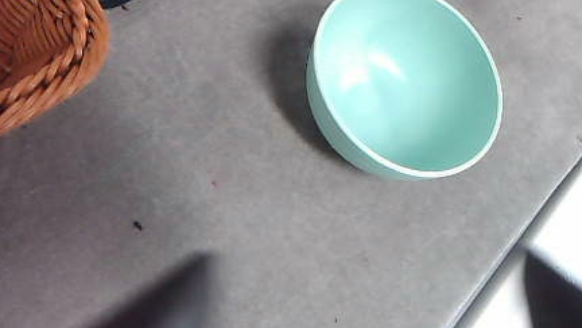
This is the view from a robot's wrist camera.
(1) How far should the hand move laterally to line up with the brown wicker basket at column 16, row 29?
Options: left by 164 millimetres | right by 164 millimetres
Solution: left by 164 millimetres
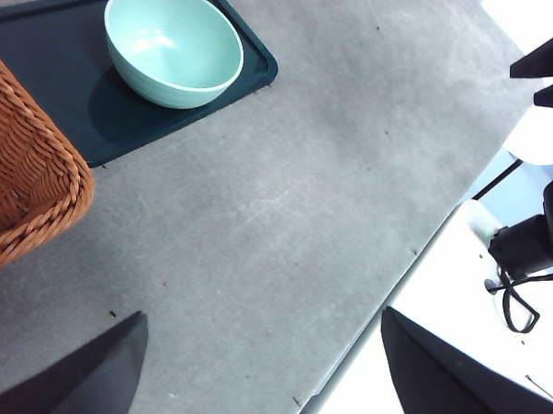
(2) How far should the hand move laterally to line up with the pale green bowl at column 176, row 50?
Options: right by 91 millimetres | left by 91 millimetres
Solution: left by 91 millimetres
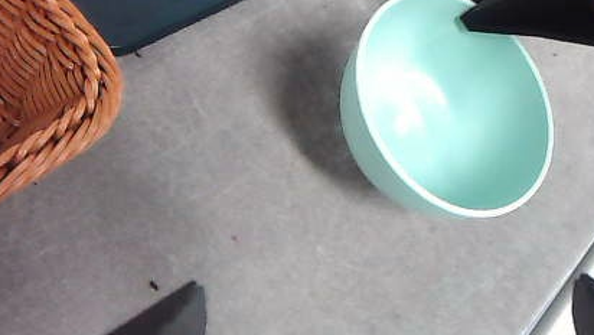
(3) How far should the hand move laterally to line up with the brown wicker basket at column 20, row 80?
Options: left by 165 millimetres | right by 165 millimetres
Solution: left by 165 millimetres
